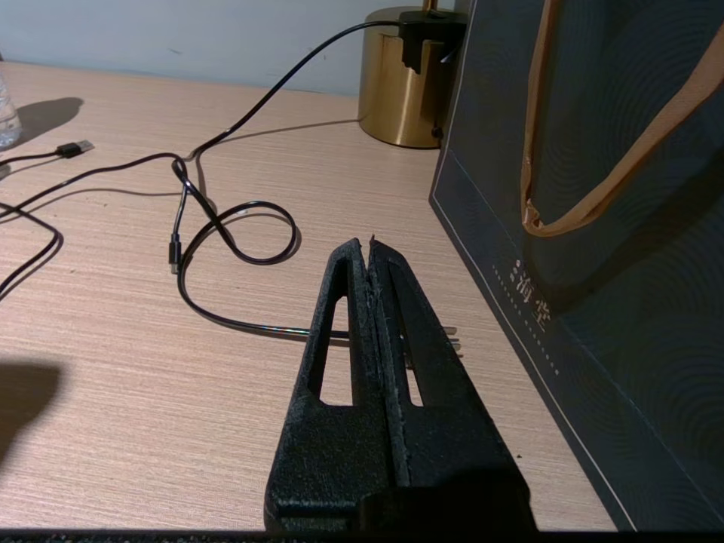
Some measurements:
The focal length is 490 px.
[request] What is the distance between the camera and point (59, 75)? Use a full sentence.
[reply] The camera is separated from point (59, 75) by 22.2 inches.
[request] What's the distance from my viewpoint to point (87, 59)? Use a full sentence.
[reply] From where the picture was taken, point (87, 59) is about 24.4 inches away.
[request] Give me the depth of point (43, 318). Use a full sentence.
[reply] The camera sees point (43, 318) at a depth of 11.6 inches.
